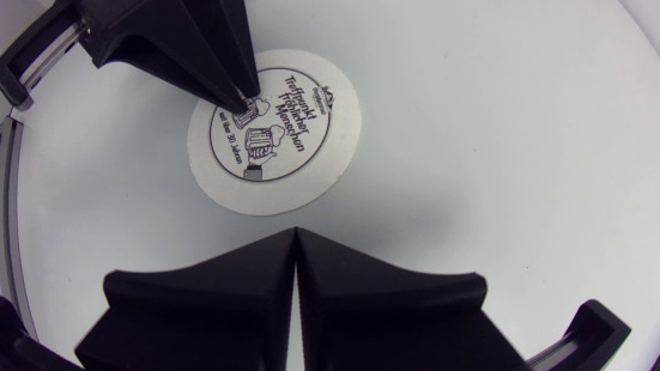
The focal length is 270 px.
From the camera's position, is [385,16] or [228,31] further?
[385,16]

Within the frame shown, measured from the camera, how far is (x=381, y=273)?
0.221 ft

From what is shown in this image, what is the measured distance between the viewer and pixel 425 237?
0.120m

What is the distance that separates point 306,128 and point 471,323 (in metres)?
0.118

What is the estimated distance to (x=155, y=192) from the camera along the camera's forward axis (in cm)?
14.2

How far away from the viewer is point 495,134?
0.418ft

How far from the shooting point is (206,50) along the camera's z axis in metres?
0.096

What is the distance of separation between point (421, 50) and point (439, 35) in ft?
0.069

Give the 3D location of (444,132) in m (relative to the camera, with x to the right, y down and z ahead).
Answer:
(0.060, -0.026, 0.131)

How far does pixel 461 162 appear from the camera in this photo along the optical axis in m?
0.126

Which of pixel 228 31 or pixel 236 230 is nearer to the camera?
pixel 228 31

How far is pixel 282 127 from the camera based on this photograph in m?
0.141

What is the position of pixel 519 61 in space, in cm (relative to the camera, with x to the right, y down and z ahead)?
(13.0, -7.7, 13.6)

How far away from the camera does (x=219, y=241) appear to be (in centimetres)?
13.0

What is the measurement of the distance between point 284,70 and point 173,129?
81 millimetres

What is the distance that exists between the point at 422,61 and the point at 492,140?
61 millimetres

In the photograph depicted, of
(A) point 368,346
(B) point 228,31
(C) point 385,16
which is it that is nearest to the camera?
(A) point 368,346

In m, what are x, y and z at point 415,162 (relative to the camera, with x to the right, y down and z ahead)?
(0.042, -0.011, 0.129)

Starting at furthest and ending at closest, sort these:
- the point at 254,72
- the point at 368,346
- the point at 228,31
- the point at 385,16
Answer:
the point at 385,16 → the point at 254,72 → the point at 228,31 → the point at 368,346

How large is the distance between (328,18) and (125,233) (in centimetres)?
19.7

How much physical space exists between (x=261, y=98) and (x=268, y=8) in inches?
3.26

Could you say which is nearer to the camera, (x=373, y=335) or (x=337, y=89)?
(x=373, y=335)

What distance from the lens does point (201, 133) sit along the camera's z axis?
0.147 metres
